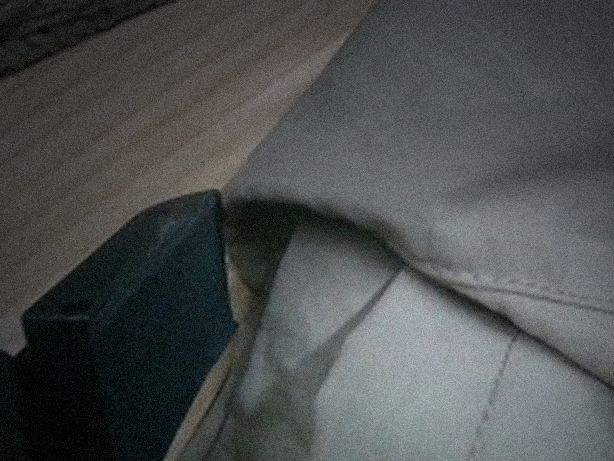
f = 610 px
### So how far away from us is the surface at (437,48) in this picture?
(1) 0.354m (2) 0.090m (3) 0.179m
2

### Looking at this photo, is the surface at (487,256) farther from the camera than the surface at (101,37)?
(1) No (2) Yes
1

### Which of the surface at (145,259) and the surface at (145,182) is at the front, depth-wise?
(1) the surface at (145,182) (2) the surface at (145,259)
2

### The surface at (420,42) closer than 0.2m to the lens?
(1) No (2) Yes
2

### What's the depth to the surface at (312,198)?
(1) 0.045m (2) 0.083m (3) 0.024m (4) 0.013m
2

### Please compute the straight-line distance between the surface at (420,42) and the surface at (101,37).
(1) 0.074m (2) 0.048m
1

